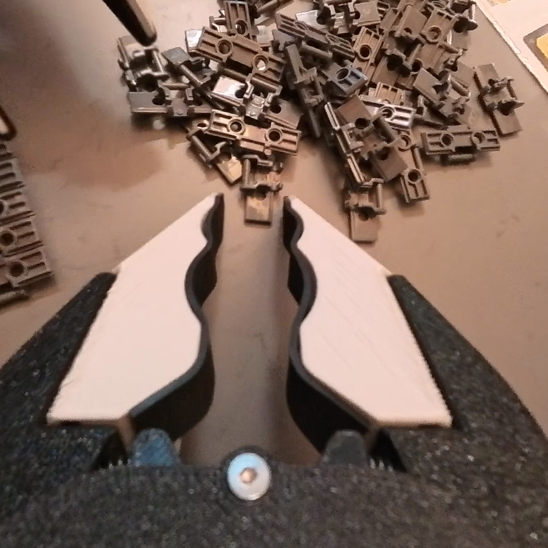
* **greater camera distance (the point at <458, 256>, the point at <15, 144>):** The point at <458, 256>
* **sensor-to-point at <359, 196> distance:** 162 mm
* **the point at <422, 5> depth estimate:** 168 mm
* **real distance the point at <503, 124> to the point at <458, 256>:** 72 mm
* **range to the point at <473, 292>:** 170 mm
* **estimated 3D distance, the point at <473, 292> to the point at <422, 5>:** 135 mm
